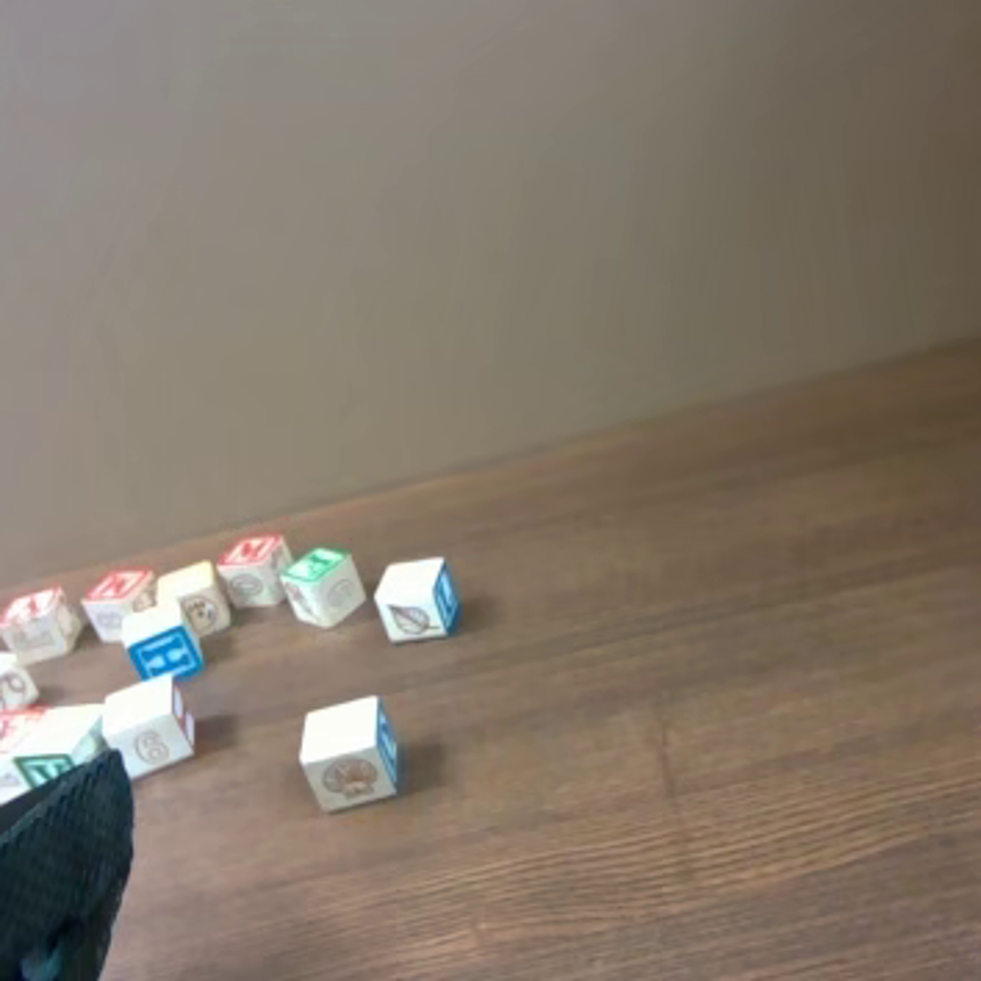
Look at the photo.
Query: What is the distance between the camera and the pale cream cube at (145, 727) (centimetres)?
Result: roughly 39.5 cm
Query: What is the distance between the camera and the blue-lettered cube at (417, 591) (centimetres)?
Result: roughly 44.4 cm
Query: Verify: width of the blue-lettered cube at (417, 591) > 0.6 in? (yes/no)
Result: yes
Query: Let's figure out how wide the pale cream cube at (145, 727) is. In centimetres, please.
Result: roughly 3.5 cm
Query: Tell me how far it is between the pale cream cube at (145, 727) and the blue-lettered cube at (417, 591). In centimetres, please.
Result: roughly 13.4 cm
